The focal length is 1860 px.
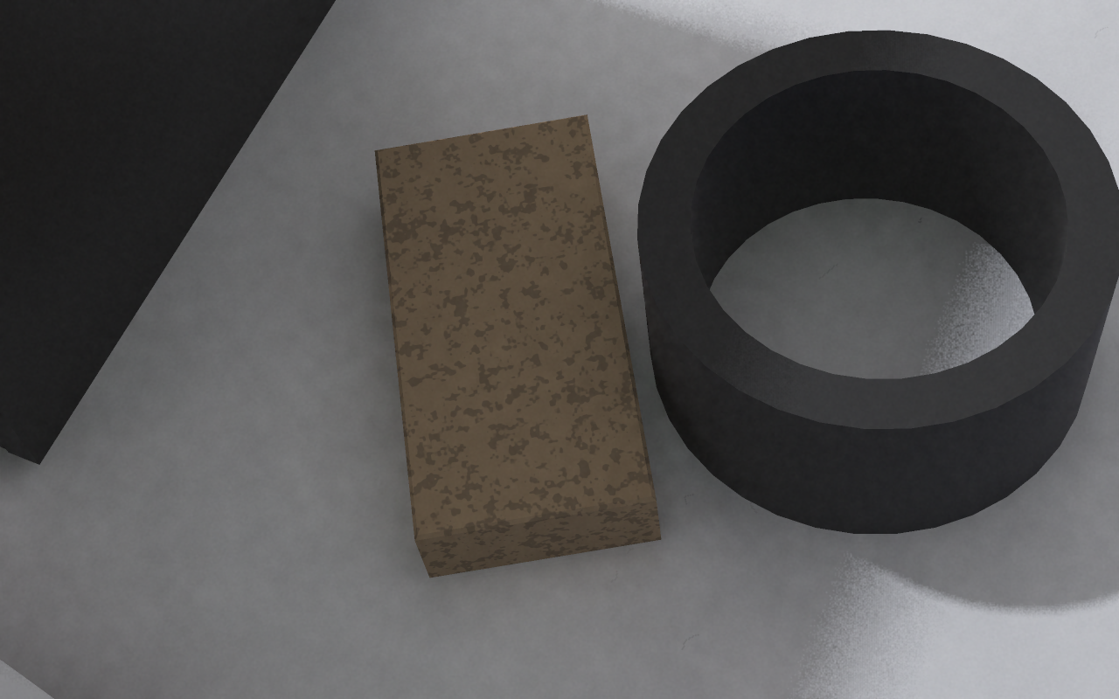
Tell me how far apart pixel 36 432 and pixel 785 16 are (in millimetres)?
209

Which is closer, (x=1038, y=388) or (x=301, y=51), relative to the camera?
(x=1038, y=388)

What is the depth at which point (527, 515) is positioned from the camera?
38.3cm

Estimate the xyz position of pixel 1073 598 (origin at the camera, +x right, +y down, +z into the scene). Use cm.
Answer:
(10.6, 5.2, 38.4)

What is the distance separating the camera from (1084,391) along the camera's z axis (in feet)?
1.316

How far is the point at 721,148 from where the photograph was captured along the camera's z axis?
0.396m

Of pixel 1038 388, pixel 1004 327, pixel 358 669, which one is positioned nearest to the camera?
pixel 1038 388

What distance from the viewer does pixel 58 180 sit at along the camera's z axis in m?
0.395

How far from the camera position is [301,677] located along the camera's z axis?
39.2 centimetres

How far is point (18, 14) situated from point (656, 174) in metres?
0.132

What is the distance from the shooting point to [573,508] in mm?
382

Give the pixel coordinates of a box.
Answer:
[511,350]

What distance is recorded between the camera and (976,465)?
37.4 centimetres

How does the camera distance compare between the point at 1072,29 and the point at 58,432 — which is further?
the point at 1072,29

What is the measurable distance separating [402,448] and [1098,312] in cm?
15.4

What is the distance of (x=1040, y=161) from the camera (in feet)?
1.268

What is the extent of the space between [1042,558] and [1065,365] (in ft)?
0.167

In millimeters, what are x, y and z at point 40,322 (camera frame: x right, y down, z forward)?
(-113, -6, 406)
